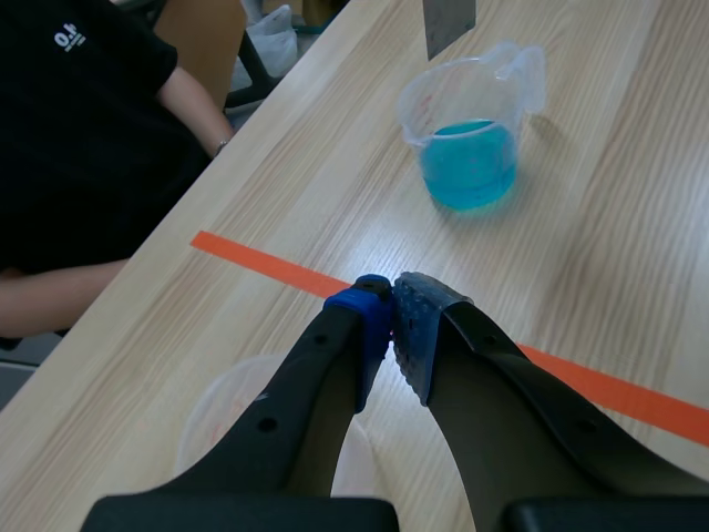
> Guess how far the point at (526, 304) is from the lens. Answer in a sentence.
Measured from the camera, the point at (526, 304) is 30.1 centimeters away.
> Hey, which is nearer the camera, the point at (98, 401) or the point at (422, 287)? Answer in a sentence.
Between the point at (98, 401) and the point at (422, 287), the one more in the foreground is the point at (422, 287).
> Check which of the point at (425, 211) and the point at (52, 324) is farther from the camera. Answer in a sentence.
When the point at (425, 211) and the point at (52, 324) are compared by camera distance, the farther is the point at (52, 324).
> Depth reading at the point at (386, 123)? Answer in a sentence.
The z-distance from the camera to the point at (386, 123) is 45.4 centimeters.
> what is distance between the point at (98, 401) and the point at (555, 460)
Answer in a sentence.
A string stretched from the point at (98, 401) to the point at (555, 460) would measure 40.6 centimeters.
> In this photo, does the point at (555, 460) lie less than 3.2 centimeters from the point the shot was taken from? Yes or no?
No.
